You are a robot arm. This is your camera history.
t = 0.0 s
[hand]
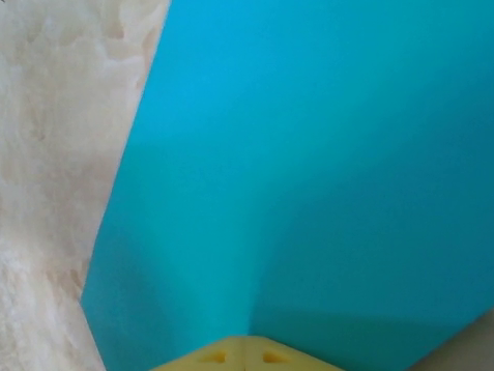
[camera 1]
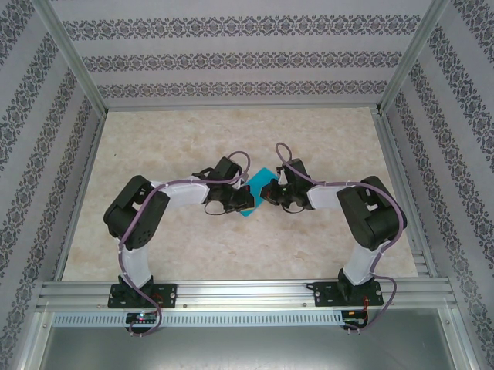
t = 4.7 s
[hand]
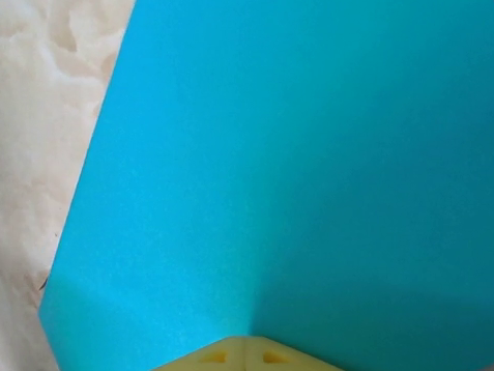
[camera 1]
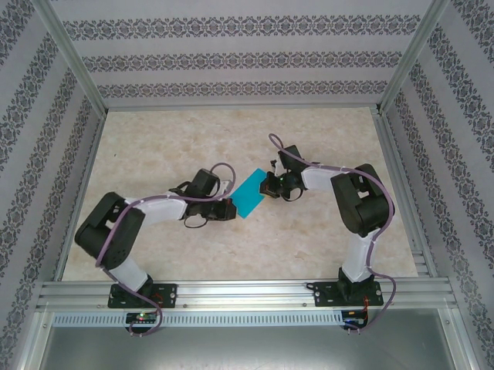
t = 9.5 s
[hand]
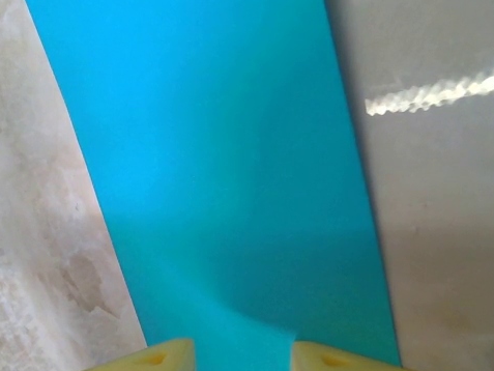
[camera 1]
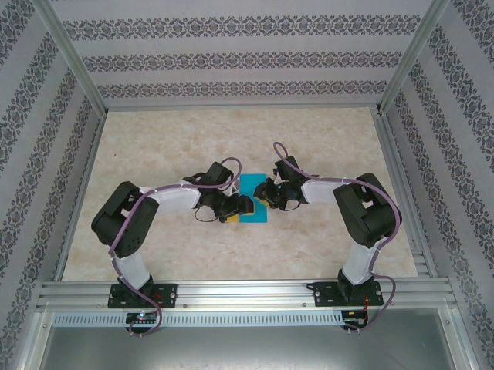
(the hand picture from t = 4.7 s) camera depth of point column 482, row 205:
5.7 centimetres.
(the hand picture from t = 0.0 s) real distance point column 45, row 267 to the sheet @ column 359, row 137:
20.0 centimetres.
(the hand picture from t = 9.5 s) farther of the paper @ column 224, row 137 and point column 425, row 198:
The paper @ column 224, row 137.
